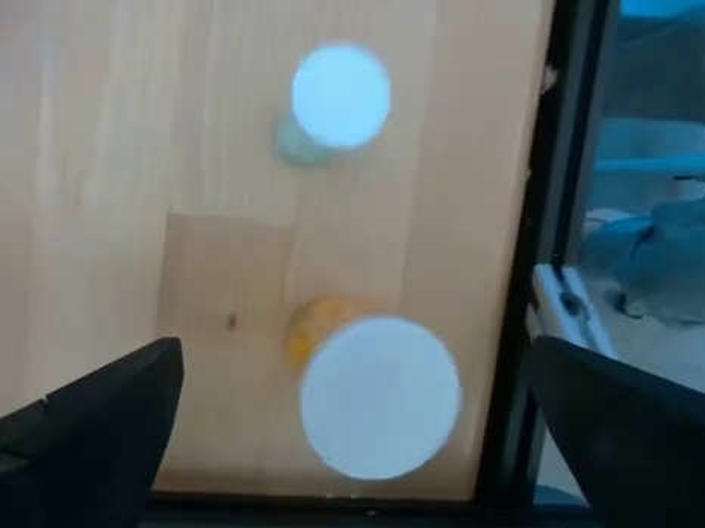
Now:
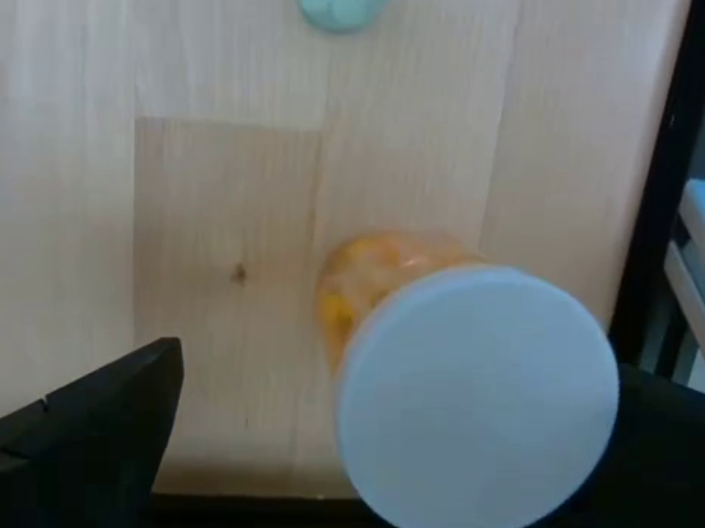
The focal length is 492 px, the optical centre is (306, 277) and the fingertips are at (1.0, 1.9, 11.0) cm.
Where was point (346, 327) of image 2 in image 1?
[305, 355]
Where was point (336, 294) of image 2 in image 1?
[303, 336]
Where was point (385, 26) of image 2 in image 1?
[334, 164]
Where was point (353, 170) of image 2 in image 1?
[312, 254]
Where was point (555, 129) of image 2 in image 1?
[447, 231]
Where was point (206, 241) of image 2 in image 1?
[210, 298]
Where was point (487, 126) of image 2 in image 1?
[401, 228]
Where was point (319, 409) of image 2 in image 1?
[287, 425]
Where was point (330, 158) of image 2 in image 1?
[296, 246]
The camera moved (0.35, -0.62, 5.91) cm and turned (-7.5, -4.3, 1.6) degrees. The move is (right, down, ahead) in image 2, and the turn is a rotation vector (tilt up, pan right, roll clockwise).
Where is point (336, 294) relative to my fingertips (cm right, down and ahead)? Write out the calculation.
Match in image 1: (303, 336)
Lens distortion: small
Corrected for the turn = (303, 336) rotated by (7.5, 4.3, -1.6) degrees = (341, 271)
Disparity in y = 271 - 294 = -23 px
Pixels from centre = 271 - 277 = -6 px
Depth = (focal length * move down - pixels from centre * move ahead) / disparity = (492 * (-0.62) - (-6) * 5.91) / (-23) = (-305.04 - (-35.46)) / (-23) = -269.58 / (-23) = 11.7 cm
Right of the camera = (x - centre x) * depth / focal length = (336 - 306) * 11.7 / 492 = 0.7 cm
Down from the camera = (y - centre y) * depth / focal length = (294 - 277) * 11.7 / 492 = 0.4 cm
From the fingertips = (right, down, depth) - fingertips = (0.7, 0.4, 11.7) - (1.0, 1.9, 11.0) = (-0.3, -1.5, 0.7) cm
Between the fingers? maybe
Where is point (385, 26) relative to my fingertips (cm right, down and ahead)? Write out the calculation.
Match in image 1: (334, 164)
Lens distortion: small
Corrected for the turn = (334, 164) rotated by (7.5, 4.3, -1.6) degrees = (369, 91)
Disparity in y = 91 - 26 = 65 px
Pixels from centre = 91 - 277 = -186 px
Depth = (focal length * move down - pixels from centre * move ahead) / disparity = (492 * (-0.62) - (-186) * 5.91) / 65 = (-305.04 - (-1099.26)) / 65 = 794.22 / 65 = 12.2 cm
Right of the camera = (x - centre x) * depth / focal length = (385 - 306) * 12.2 / 492 = 2.0 cm
Down from the camera = (y - centre y) * depth / focal length = (26 - 277) * 12.2 / 492 = -6.2 cm
From the fingertips = (right, down, depth) - fingertips = (2.0, -6.2, 12.2) - (1.0, 1.9, 11.0) = (1.0, -8.1, 1.2) cm
Between the fingers? no
